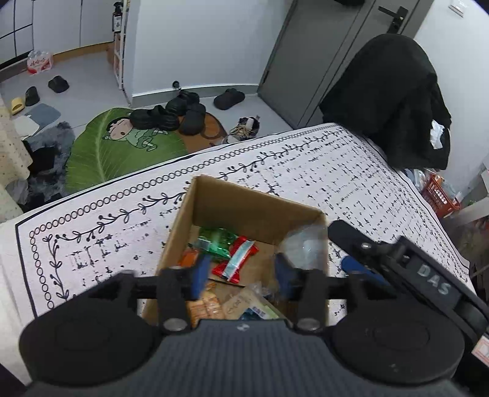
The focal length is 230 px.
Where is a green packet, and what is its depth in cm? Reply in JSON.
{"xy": [216, 242], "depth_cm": 26.1}
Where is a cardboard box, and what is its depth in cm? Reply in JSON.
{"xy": [257, 215], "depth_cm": 26.6}
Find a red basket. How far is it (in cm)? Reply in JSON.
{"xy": [432, 193], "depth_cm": 51.7}
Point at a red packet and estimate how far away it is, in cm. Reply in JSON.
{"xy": [243, 247], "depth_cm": 27.4}
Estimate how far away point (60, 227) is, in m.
0.232
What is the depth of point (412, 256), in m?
0.087
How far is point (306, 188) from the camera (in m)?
0.402
